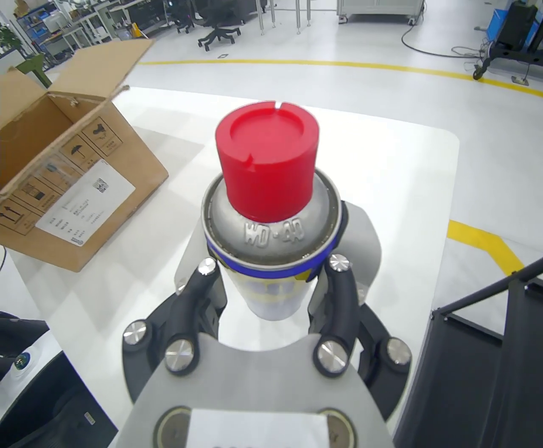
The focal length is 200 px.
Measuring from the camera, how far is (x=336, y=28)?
92.73 inches

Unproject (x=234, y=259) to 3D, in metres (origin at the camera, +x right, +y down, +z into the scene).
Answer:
(-0.011, 0.017, 0.084)

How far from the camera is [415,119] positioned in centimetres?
125.6

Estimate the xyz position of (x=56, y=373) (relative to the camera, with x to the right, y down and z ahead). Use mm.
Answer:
(-573, 432, 528)

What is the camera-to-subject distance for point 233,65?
2268mm

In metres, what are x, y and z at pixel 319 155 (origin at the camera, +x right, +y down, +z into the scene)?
(0.102, -0.112, 0.350)

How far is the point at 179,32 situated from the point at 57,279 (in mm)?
5030

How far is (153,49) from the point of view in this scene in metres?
3.34

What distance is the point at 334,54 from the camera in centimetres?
197.0

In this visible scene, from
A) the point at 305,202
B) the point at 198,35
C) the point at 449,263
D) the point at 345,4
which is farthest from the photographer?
the point at 198,35

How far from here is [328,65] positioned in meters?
1.86

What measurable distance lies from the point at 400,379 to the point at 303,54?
2.79 m

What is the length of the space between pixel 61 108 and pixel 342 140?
584 millimetres

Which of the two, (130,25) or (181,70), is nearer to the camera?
(181,70)

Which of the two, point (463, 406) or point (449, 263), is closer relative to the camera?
point (463, 406)

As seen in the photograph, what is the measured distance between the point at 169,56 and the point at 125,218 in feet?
12.13

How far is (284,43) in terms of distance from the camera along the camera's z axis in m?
2.38

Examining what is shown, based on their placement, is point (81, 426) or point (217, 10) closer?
point (81, 426)

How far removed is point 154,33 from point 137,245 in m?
5.71

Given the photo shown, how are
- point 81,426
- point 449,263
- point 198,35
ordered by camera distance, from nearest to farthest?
point 81,426 → point 449,263 → point 198,35

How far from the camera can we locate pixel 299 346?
0.06 meters

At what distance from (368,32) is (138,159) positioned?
3091 millimetres

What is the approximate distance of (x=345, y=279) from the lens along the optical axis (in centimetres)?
8.2
